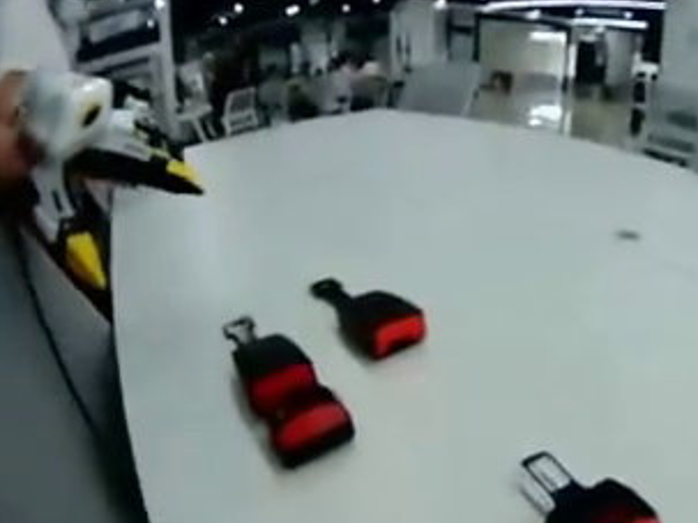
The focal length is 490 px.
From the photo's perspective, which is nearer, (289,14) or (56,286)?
(56,286)

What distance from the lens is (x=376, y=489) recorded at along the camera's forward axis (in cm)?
25.8

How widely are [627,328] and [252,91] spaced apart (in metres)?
5.914

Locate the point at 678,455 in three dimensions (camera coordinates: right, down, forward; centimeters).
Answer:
(20.6, 11.6, 23.7)

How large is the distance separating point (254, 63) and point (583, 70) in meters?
3.976

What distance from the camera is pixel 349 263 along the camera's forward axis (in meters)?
0.555

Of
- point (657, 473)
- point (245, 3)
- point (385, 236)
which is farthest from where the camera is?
point (245, 3)

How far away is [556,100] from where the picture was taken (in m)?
5.071

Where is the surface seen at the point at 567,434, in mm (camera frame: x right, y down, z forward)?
(138, 108, 272)

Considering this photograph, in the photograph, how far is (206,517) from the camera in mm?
254

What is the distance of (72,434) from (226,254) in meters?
0.363

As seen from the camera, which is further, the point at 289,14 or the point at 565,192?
the point at 289,14

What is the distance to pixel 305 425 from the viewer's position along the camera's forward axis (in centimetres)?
28.0

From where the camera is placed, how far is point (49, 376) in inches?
12.32

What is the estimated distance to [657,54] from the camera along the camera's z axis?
4618mm

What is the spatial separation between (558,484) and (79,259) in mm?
384

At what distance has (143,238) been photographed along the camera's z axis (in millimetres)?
788

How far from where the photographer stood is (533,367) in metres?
0.341

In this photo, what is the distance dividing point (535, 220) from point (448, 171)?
0.312 m

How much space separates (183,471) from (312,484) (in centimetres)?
9.3

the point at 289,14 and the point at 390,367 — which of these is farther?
the point at 289,14

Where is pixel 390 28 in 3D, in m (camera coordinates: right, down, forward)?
(0.378, -3.112, 5.955)

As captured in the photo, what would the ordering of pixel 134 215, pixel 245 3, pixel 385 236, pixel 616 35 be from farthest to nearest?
pixel 245 3, pixel 616 35, pixel 134 215, pixel 385 236
